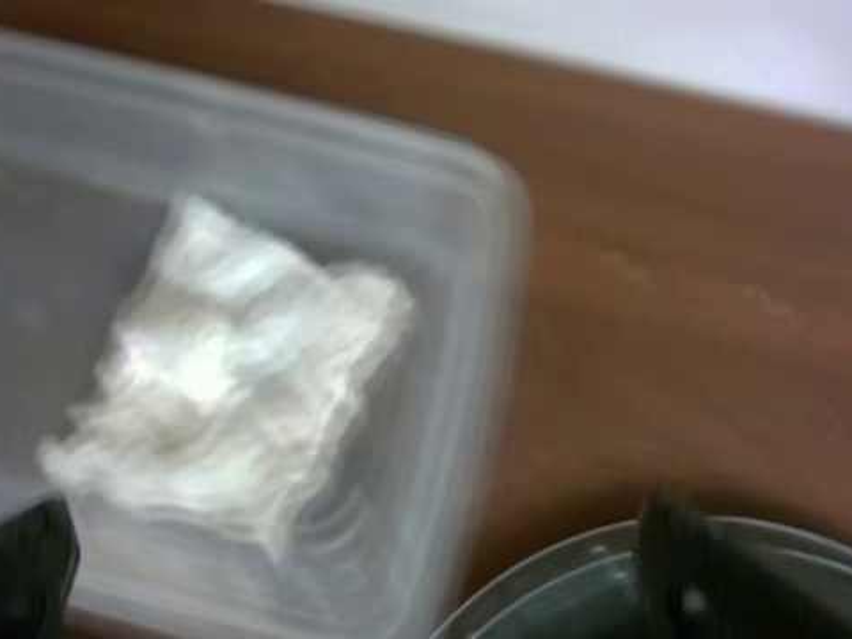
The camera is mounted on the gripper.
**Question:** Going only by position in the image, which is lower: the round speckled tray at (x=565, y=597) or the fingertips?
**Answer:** In the image, the round speckled tray at (x=565, y=597) appears lower than the fingertips.

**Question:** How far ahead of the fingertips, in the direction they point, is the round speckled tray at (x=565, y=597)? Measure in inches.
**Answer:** I'd say 4.6 inches.

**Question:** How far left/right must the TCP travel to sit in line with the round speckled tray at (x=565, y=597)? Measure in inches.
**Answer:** Maybe 3.9 inches right.

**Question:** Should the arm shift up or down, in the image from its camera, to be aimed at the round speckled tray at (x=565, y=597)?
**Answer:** That's a move down.

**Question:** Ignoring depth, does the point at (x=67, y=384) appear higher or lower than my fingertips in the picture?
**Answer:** In the picture, the point at (x=67, y=384) appears higher than the fingertips.

